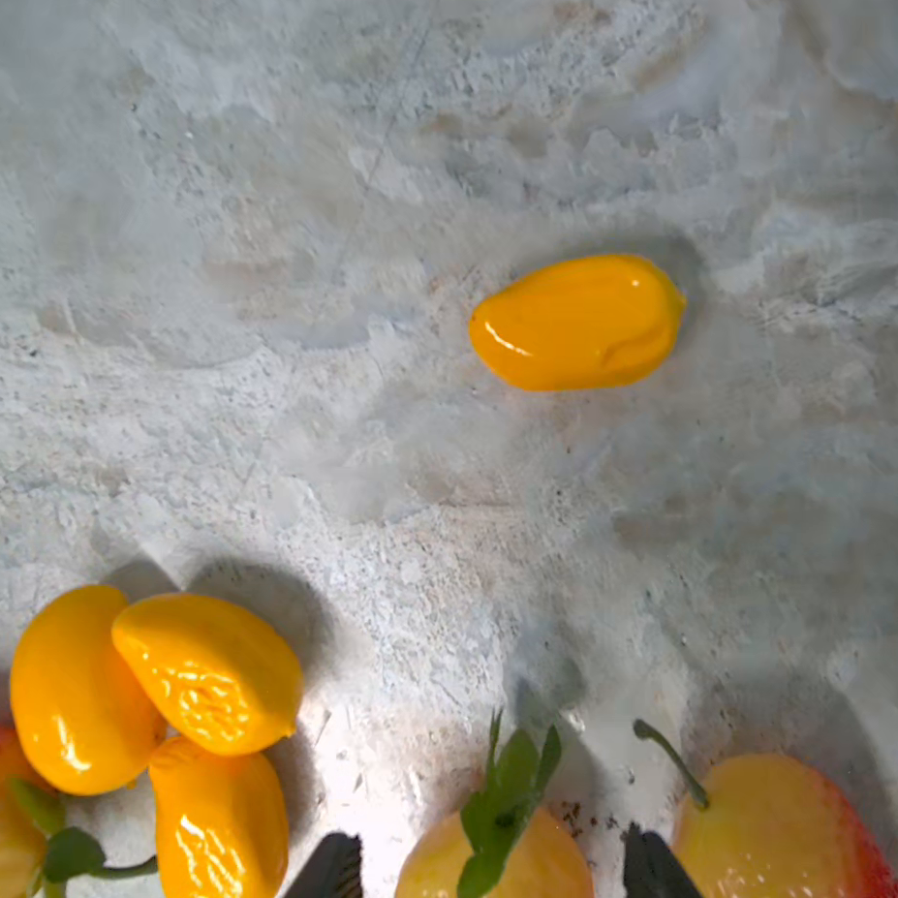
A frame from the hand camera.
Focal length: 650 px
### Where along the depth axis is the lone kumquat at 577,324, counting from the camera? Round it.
Approx. 12 cm.

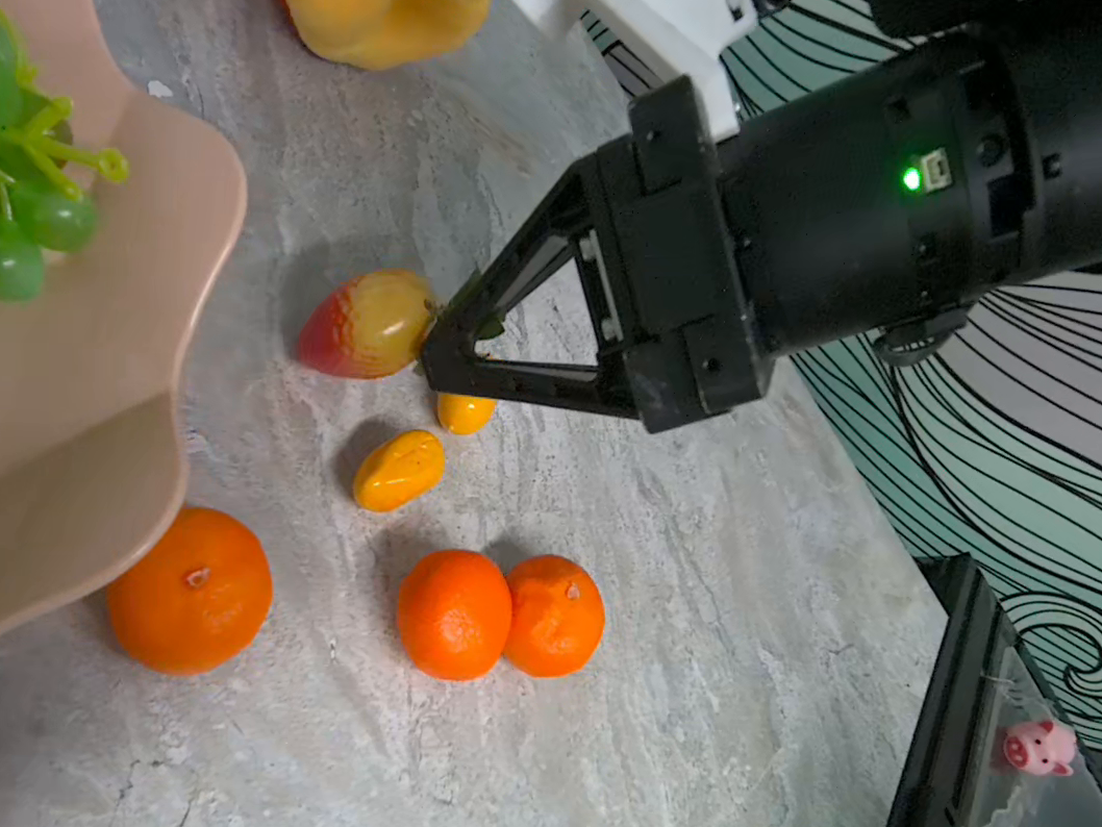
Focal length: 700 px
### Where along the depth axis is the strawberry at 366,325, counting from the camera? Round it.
Approx. 23 cm.

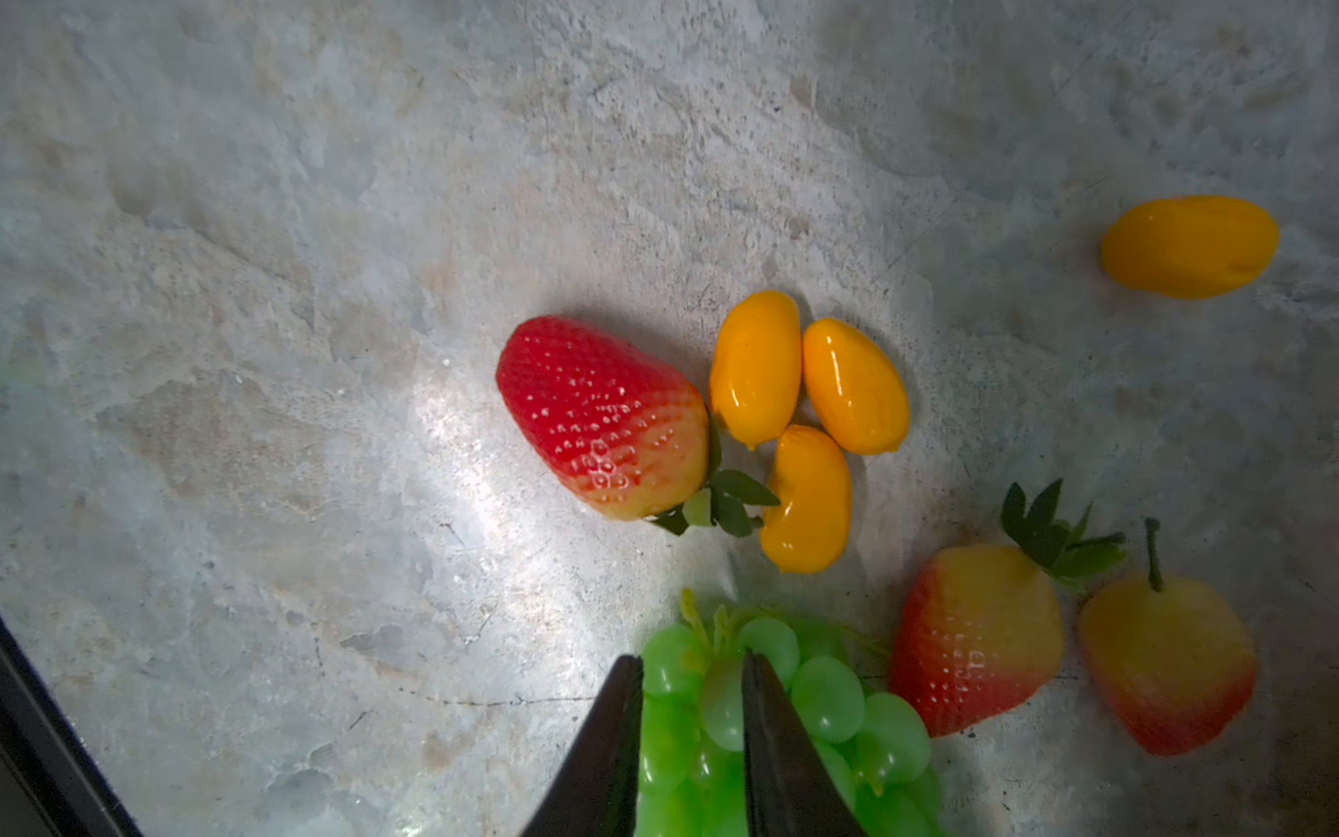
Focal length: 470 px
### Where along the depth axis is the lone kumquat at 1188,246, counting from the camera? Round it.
Approx. 12 cm.

